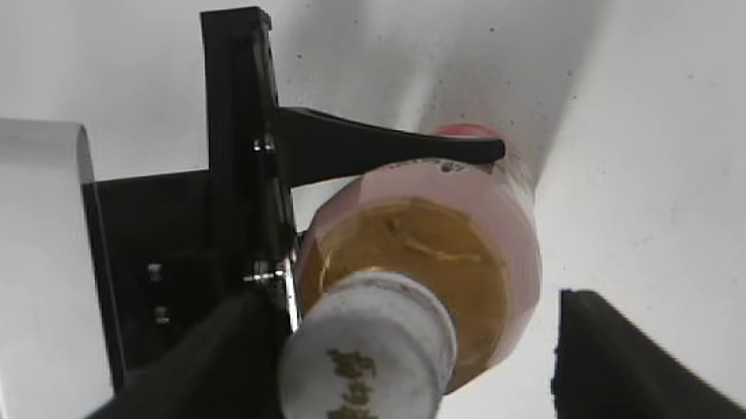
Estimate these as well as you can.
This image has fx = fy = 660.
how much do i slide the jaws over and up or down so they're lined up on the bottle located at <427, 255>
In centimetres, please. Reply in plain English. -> 0.4 cm to the right and 0.5 cm up, then it's aligned.
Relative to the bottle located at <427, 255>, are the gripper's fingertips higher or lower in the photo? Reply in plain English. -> The gripper's fingertips are lower in the photo.
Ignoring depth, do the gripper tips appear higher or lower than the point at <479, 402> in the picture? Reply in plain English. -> In the picture, the gripper tips appear higher than the point at <479, 402>.
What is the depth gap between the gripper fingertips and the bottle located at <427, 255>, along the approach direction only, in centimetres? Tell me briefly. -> Looks like 2.3 cm.
